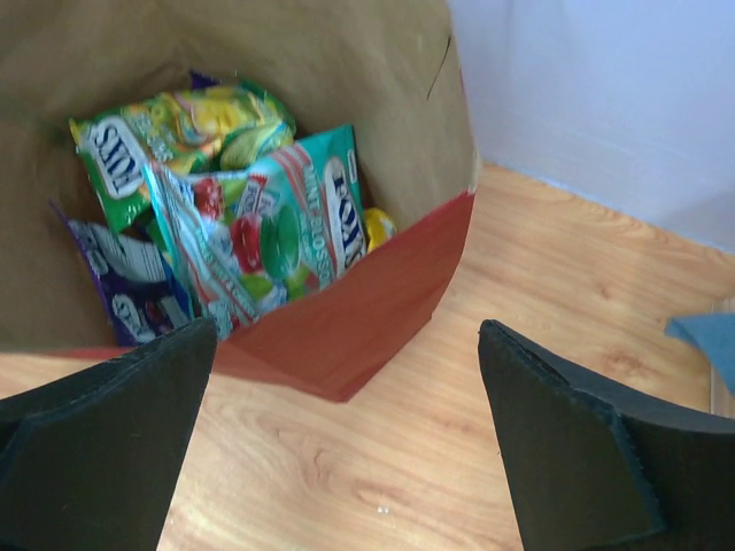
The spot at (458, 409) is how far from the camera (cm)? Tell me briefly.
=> The spot at (458, 409) sits about 40.0 cm away.
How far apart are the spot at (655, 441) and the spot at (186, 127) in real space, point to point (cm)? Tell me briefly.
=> About 33.2 cm, straight-line.
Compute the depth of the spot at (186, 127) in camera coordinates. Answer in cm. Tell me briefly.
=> Roughly 31.8 cm from the viewpoint.
